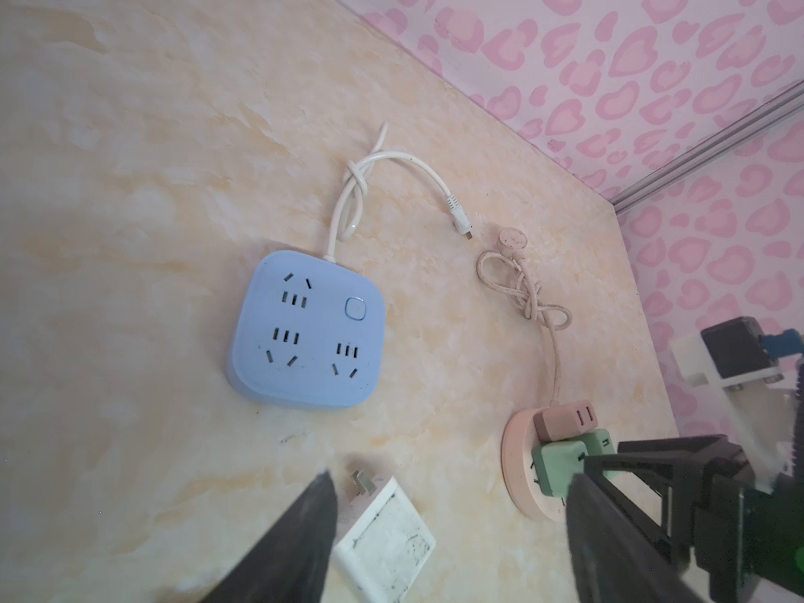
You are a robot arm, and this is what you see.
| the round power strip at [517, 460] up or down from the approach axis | down |
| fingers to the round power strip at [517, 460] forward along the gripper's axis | 0.159 metres |
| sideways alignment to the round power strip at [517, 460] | 0.064 metres to the right |
